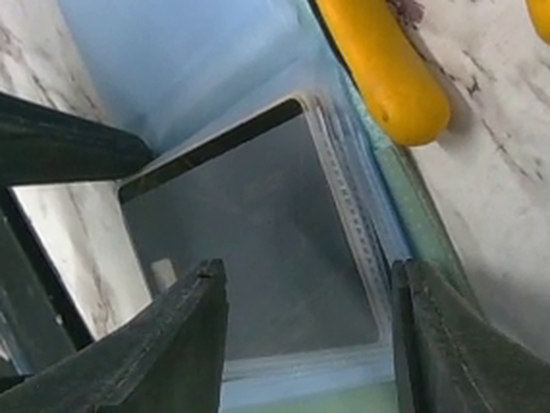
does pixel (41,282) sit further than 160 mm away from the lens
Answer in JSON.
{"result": true}
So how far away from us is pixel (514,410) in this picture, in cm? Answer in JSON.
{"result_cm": 7.6}
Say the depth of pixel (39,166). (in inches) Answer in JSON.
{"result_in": 8.4}
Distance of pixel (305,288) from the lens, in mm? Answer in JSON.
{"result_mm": 170}
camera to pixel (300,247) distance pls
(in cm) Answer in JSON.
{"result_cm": 16.8}
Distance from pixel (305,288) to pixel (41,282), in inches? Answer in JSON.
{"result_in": 7.9}
